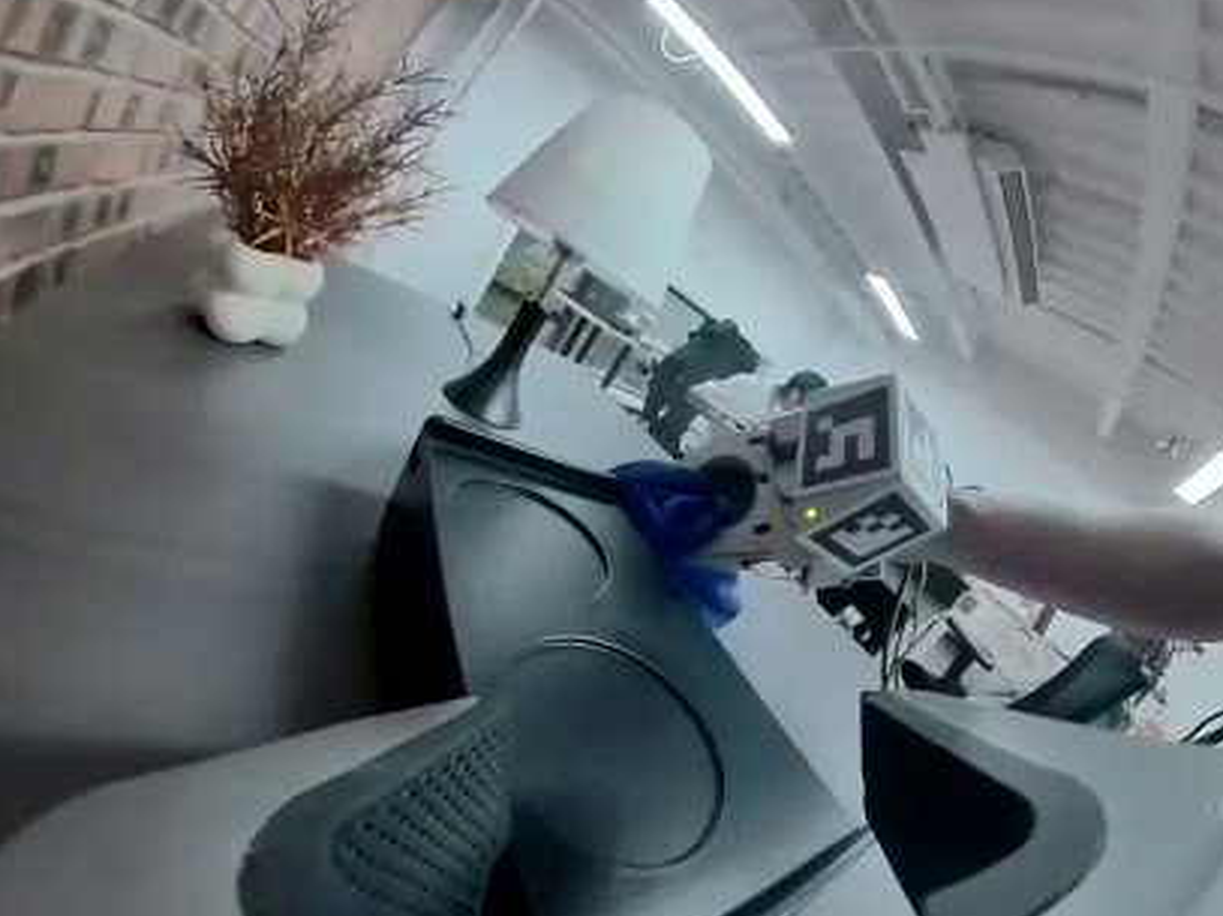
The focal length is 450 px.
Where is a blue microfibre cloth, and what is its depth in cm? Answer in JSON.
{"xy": [674, 509], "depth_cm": 30.4}
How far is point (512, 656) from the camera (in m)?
0.138
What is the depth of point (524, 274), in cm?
353.4
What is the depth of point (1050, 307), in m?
2.942
